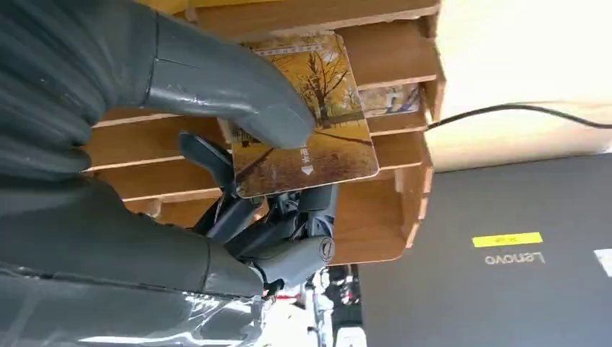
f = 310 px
How far away does the point at 394,88 sit from the point where this was shot, in metres?
I'd say 0.135 m.
Can you estimate how far the point at 207,22 is from the point at 328,46, in metres?
About 0.047 m.
What's the depth to the point at 111,135, in metres?
I'd estimate 0.156 m.
Who is nearer to the camera, the point at 328,46 or the point at 129,140?
The point at 328,46 is nearer the lens.
Who is nearer to the camera, the point at 207,22 or the point at 170,145?
The point at 207,22 is in front.
